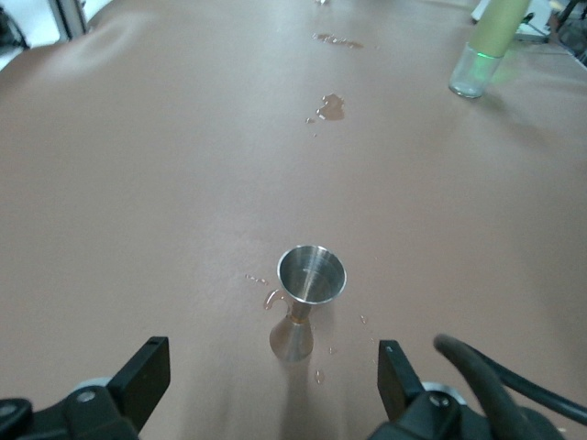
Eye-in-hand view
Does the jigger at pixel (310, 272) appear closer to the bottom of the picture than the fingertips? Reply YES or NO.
NO.
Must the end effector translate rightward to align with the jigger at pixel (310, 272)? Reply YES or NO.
YES
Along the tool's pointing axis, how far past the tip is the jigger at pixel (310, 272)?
About 10.7 centimetres.
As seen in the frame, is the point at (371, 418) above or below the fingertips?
Below.
